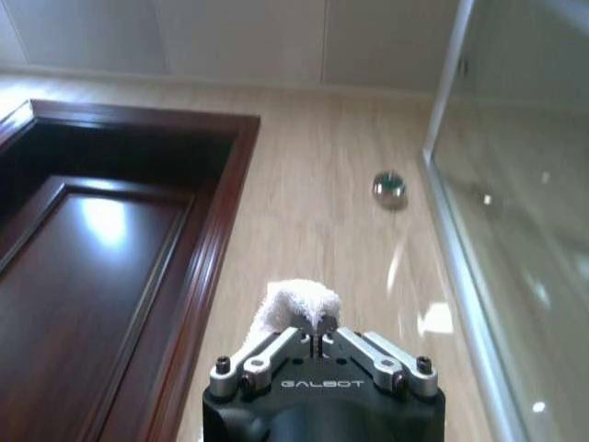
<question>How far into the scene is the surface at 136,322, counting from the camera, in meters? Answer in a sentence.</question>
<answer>The range from the camera to the surface at 136,322 is 0.707m.</answer>
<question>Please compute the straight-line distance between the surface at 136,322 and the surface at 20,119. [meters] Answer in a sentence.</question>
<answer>The estimated distance from the surface at 20,119 to the surface at 136,322 is 0.750m.</answer>
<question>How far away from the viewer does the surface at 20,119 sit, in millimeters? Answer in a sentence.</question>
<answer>The camera sees the surface at 20,119 at a depth of 990mm.</answer>
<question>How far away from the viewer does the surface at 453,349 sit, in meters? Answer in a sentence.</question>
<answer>The estimated depth of the surface at 453,349 from the camera is 0.576m.</answer>
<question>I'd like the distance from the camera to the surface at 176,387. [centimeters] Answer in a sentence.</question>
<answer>The range from the camera to the surface at 176,387 is 50.6cm.</answer>
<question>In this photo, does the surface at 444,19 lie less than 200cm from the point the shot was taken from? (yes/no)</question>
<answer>Yes</answer>
